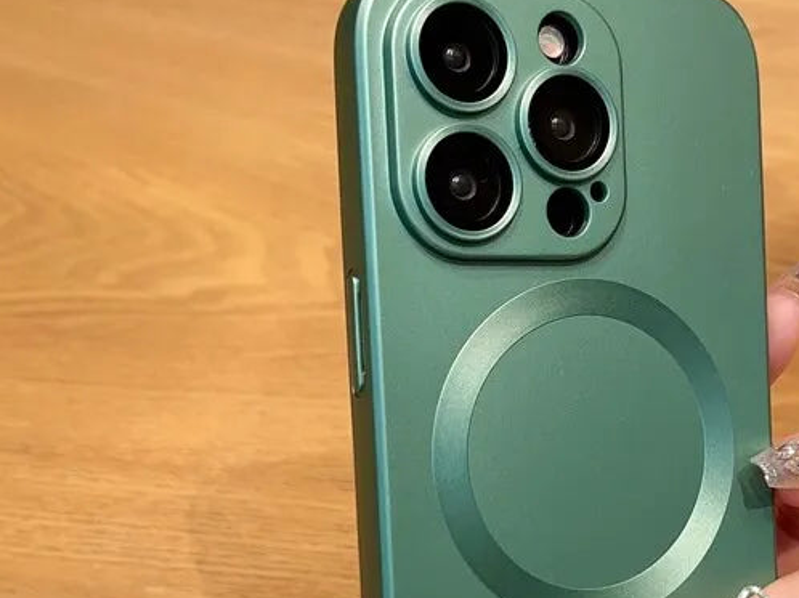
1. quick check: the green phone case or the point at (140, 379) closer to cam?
the green phone case
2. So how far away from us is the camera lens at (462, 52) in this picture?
about 317 mm
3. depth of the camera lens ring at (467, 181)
about 315 mm
